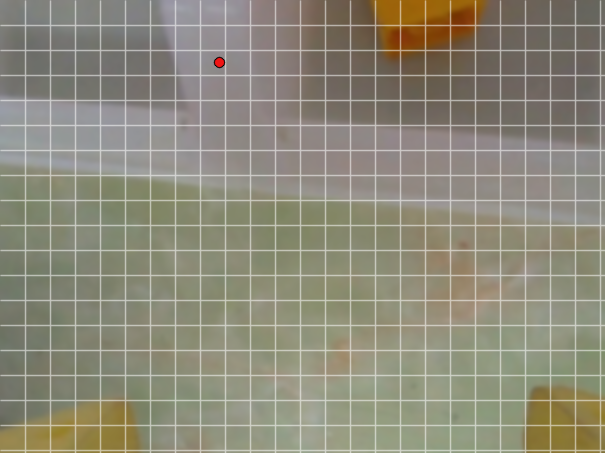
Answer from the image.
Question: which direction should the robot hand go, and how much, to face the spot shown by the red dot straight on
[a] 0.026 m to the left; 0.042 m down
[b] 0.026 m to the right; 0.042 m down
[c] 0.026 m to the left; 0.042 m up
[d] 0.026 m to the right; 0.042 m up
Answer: [c] 0.026 m to the left; 0.042 m up

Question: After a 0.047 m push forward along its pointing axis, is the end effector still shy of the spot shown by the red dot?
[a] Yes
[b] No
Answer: [a] Yes

